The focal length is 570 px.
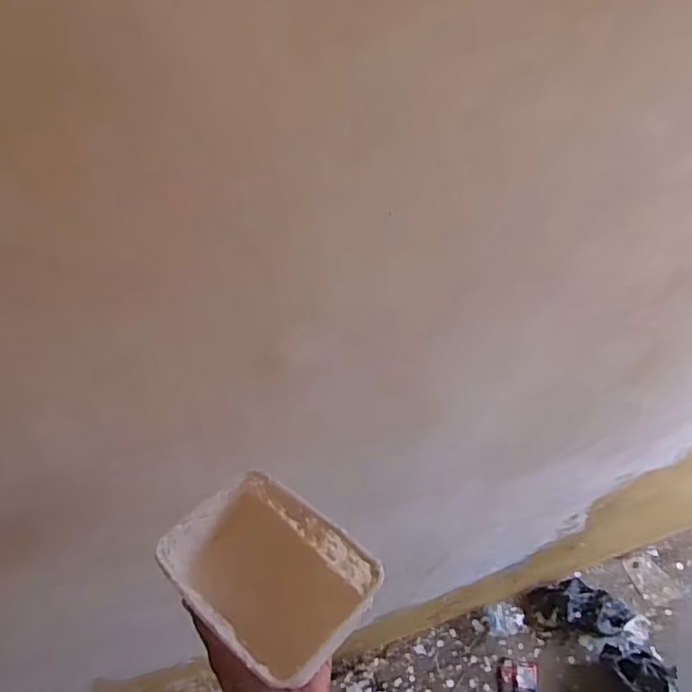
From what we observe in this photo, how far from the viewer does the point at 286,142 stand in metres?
0.403

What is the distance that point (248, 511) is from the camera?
51.3cm

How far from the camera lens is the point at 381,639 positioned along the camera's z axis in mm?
1333

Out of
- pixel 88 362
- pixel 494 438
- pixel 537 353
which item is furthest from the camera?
pixel 494 438

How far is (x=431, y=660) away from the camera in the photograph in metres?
1.349

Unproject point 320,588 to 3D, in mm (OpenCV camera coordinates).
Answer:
(-23, 217, 499)

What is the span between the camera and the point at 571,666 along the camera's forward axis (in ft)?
4.375

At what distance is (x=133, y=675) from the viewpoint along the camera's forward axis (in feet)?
3.189

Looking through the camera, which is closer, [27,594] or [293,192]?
[293,192]

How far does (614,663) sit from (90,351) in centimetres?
137.5

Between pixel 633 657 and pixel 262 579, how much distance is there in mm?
1231

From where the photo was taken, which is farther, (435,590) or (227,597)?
(435,590)

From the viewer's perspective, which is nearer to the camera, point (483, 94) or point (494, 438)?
point (483, 94)

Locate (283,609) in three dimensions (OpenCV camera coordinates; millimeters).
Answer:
(-56, 231, 489)

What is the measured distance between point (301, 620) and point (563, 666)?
114.1cm

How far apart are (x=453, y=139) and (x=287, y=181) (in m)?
0.133

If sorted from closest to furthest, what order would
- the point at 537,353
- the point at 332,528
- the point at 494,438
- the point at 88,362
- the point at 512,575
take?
the point at 332,528, the point at 88,362, the point at 537,353, the point at 494,438, the point at 512,575

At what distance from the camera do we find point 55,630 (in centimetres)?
78.9

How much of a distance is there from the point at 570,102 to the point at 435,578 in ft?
3.062

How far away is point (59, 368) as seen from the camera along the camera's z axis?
0.515 m

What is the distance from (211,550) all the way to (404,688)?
106.5cm

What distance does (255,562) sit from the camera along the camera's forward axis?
1.640ft

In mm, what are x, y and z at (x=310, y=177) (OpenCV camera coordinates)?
(-27, -125, 428)
